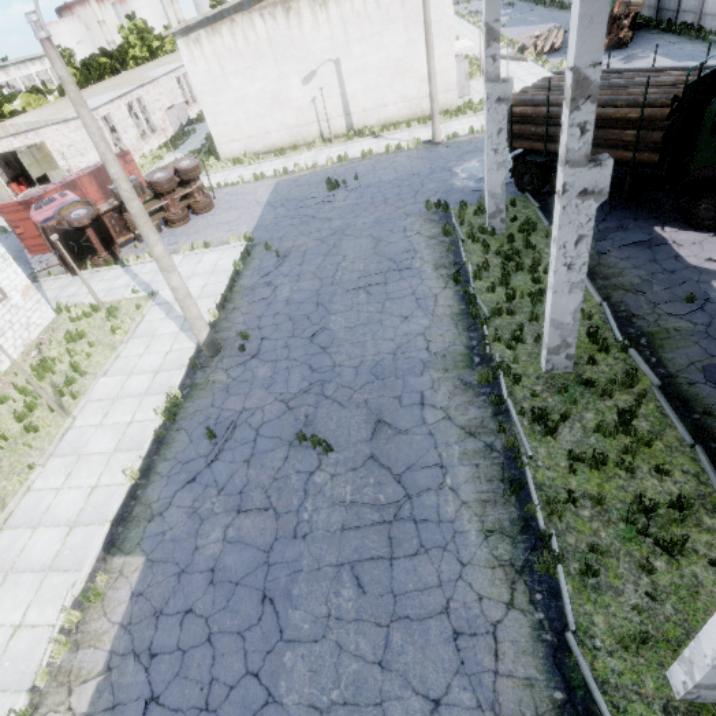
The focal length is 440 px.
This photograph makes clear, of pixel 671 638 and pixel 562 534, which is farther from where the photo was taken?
pixel 562 534

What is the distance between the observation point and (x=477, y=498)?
8676mm

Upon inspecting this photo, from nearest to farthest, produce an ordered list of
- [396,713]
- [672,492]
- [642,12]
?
[396,713] < [672,492] < [642,12]

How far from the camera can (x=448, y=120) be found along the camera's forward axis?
1037 inches

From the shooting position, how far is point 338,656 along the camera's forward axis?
283 inches

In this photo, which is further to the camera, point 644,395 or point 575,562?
point 644,395

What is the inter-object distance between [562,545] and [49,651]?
927 cm

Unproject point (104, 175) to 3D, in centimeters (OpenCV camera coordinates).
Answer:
(-1476, -1063, 2402)

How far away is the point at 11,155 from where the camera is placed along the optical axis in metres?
36.9

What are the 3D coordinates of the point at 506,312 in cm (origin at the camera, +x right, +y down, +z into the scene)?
(405, -130, 1226)

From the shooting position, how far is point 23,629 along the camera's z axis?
8.37 meters

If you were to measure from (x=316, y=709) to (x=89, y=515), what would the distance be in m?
6.68

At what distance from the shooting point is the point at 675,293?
462 inches

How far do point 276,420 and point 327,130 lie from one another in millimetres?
24234

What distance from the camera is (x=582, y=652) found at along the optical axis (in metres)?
6.73

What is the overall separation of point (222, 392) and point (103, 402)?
3.99 m

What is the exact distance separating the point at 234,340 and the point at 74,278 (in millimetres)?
12296

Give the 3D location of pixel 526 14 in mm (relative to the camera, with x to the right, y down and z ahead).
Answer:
(19827, -40732, 50759)

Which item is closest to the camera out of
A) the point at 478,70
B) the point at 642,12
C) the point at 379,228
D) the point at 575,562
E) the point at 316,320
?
the point at 575,562

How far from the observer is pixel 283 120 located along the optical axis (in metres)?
28.1

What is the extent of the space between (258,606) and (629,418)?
26.0 ft

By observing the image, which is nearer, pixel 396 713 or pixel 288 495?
pixel 396 713

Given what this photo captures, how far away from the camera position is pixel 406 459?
9.52 metres
